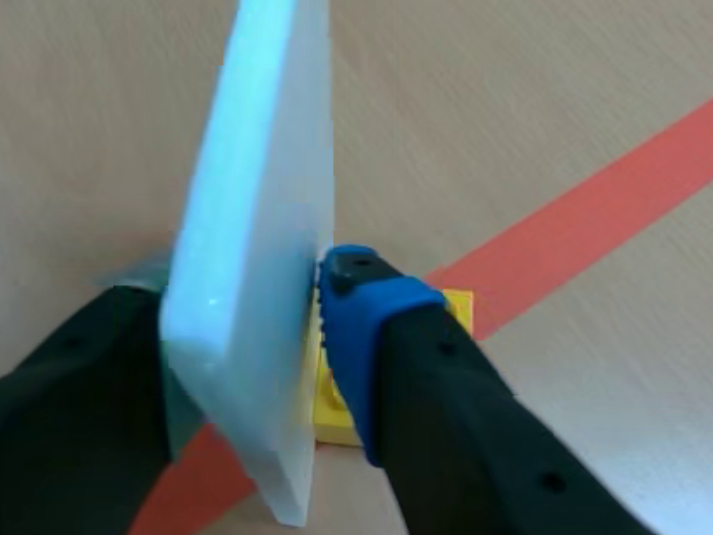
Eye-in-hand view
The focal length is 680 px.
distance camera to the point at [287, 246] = 9.4 cm
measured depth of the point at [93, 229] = 17.5 cm
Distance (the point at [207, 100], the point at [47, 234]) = 5.8 cm
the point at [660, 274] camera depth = 17.9 cm
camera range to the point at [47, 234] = 17.4 cm
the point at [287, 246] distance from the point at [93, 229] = 10.1 cm
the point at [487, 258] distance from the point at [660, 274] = 4.7 cm
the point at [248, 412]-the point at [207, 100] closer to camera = the point at [248, 412]
